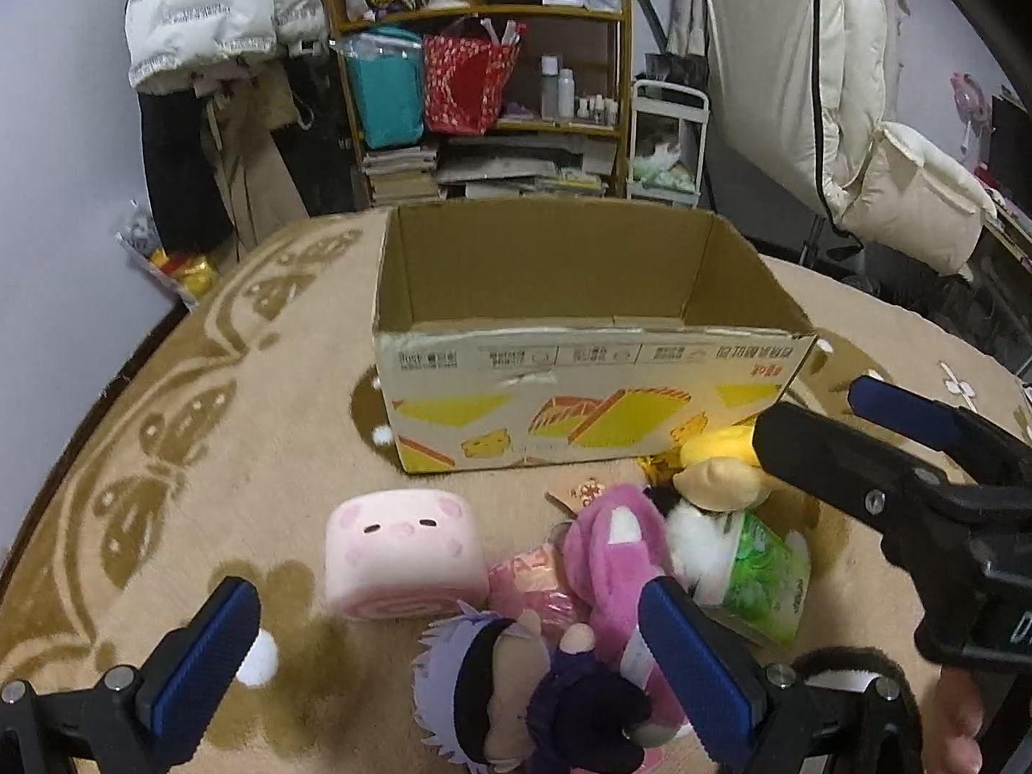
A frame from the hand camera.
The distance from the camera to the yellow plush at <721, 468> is 18.6 cm.
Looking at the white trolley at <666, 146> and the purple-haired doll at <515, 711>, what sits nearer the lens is the purple-haired doll.
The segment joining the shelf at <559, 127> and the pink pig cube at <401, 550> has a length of 111.1 cm.
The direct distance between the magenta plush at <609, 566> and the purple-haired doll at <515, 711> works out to 6.8 cm.
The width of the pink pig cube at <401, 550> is 7.9 cm.
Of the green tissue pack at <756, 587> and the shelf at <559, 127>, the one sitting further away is the shelf.
